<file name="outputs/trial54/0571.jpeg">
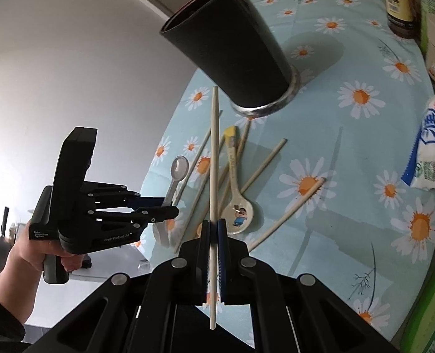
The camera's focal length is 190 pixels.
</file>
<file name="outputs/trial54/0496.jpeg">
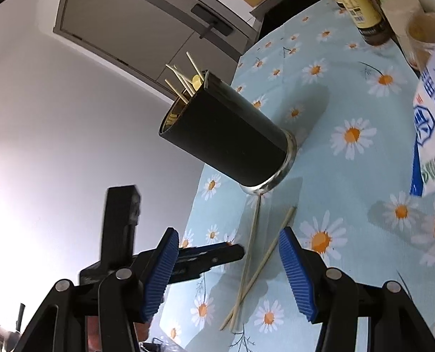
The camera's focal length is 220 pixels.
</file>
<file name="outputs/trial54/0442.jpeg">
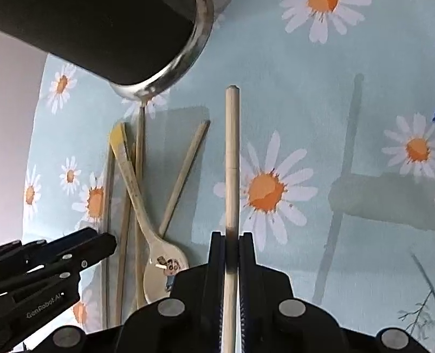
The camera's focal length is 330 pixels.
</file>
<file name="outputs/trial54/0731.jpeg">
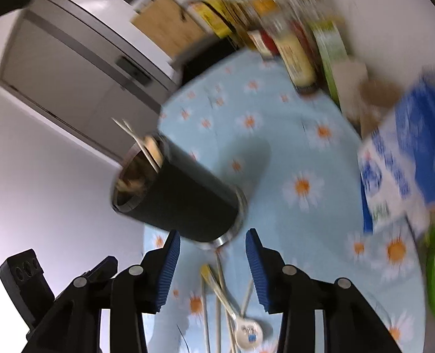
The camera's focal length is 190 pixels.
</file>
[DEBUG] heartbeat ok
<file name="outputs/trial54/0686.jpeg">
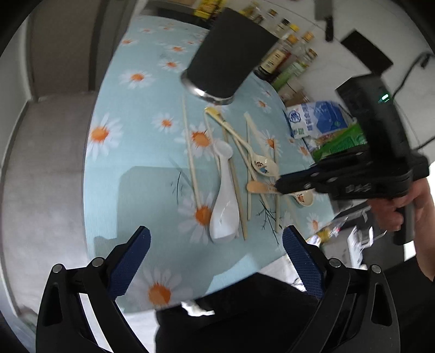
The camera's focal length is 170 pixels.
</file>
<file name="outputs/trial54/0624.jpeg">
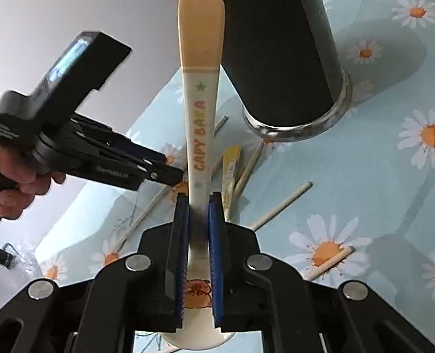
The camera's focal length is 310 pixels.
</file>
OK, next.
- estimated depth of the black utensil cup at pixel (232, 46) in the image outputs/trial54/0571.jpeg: 0.16 meters.
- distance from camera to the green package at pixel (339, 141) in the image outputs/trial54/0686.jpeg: 0.34 meters.
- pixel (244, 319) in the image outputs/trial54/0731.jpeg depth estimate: 0.20 meters.
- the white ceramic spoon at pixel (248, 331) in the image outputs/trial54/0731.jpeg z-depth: 0.19 meters.
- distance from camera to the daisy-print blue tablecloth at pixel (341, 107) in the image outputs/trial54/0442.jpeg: 0.18 meters.
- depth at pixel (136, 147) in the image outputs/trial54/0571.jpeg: 1.41 meters.
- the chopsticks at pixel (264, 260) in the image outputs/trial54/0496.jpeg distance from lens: 0.25 meters.
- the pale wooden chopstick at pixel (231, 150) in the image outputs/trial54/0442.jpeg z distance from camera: 0.13 meters.
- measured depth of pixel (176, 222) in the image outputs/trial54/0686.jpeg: 0.17 meters.
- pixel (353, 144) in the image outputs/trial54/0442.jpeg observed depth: 0.17 meters.
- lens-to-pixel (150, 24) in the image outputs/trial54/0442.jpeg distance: 0.21 meters.
